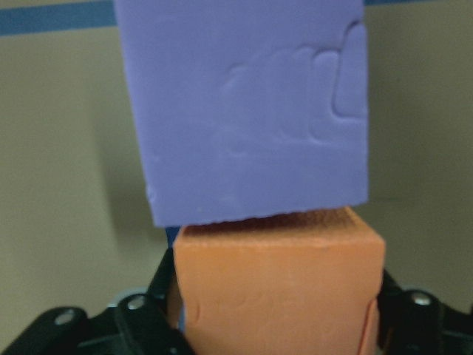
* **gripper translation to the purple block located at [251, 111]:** 8 mm to the left, then 69 mm up, then 70 mm back
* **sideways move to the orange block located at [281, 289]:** 1 mm to the right
